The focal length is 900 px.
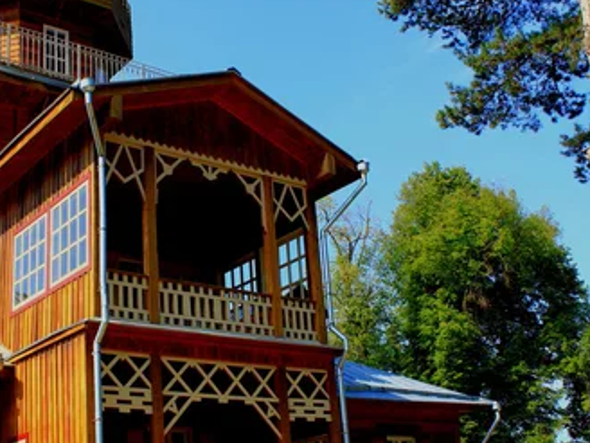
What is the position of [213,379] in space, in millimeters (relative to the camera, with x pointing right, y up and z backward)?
(-1145, -2207, -12476)

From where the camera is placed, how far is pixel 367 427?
15996 mm

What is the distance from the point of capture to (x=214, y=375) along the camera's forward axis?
12.5m

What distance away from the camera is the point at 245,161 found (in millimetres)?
13201

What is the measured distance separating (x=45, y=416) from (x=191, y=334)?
2.15 meters

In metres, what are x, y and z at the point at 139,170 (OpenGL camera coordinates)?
(-2.08, 0.69, -11.92)

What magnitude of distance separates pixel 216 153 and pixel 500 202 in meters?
24.5

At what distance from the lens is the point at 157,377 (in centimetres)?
1118

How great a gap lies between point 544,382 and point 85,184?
24489 mm

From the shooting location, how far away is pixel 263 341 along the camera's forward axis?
40.1 feet

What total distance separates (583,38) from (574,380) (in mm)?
20244

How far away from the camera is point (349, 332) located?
3547cm

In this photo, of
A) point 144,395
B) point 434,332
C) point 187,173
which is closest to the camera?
point 144,395

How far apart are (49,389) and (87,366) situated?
996 millimetres

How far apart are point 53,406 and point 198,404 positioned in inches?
131

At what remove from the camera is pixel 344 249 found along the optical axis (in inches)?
1520

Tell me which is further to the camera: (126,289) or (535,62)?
(535,62)

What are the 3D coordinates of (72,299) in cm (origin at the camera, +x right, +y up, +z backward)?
(-283, -100, -1124)

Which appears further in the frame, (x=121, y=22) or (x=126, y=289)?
(x=121, y=22)

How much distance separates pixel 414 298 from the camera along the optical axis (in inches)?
1367

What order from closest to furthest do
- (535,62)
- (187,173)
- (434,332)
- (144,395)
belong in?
(144,395)
(187,173)
(535,62)
(434,332)

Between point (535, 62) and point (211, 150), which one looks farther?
point (535, 62)

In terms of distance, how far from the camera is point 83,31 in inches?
764
